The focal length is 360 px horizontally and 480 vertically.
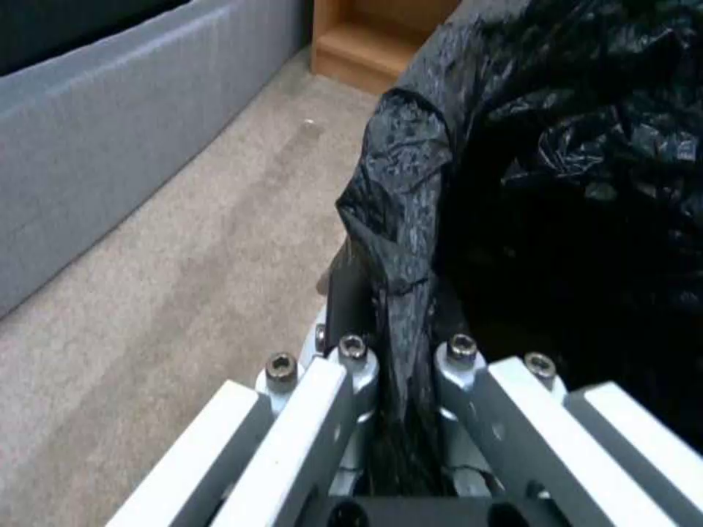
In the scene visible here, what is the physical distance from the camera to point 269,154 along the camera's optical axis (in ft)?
2.341

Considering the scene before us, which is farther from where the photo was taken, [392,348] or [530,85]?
[530,85]

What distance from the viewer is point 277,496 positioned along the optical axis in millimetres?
59

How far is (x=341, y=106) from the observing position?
0.878 meters

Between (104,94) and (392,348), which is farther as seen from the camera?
(104,94)

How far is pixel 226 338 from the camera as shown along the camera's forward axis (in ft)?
1.538

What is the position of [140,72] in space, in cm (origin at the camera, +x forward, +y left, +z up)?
(50.8, 30.1, 20.4)

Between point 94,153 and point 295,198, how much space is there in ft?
0.988

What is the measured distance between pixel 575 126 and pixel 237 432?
0.610 ft

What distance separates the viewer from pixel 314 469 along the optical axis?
0.231 ft

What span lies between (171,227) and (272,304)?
19.9 cm

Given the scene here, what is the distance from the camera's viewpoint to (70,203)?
0.462m

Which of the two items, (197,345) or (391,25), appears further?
(391,25)

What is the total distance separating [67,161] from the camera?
0.444 metres

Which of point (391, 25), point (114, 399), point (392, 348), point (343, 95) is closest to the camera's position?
point (392, 348)

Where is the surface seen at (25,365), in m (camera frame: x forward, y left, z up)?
(0.402, 0.368, -0.089)

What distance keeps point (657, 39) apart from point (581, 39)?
0.030m

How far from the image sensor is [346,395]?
85mm

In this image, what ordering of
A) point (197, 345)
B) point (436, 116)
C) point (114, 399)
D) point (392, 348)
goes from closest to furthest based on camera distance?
point (392, 348)
point (436, 116)
point (114, 399)
point (197, 345)

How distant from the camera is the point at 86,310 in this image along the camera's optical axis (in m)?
0.457

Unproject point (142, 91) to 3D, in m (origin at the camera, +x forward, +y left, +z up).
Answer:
(0.520, 0.304, 0.188)

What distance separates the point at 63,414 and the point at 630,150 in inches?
20.48

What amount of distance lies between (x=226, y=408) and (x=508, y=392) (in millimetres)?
60
